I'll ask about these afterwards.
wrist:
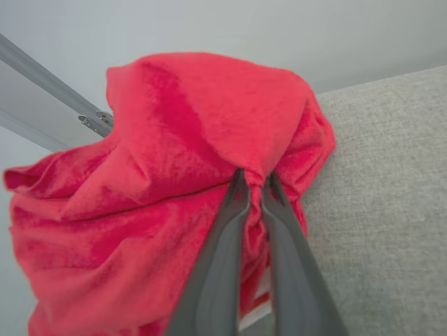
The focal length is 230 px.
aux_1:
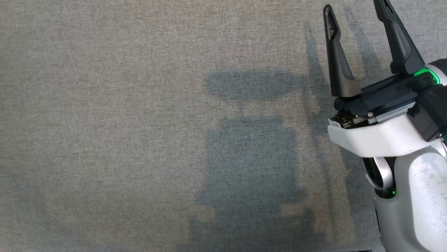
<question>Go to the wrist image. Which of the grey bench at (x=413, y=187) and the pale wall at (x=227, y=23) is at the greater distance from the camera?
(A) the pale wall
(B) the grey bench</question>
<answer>(A) the pale wall</answer>
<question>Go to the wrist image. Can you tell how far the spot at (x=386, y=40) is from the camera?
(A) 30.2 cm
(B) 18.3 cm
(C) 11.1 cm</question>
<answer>(A) 30.2 cm</answer>
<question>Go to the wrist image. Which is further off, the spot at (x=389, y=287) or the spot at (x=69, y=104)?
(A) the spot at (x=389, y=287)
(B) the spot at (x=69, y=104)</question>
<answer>(B) the spot at (x=69, y=104)</answer>
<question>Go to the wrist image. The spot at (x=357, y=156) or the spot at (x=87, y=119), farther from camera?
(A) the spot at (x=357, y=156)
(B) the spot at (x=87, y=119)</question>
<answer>(B) the spot at (x=87, y=119)</answer>
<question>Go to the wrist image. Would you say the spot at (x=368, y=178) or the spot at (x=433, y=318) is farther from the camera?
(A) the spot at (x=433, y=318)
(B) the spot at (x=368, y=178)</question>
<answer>(B) the spot at (x=368, y=178)</answer>
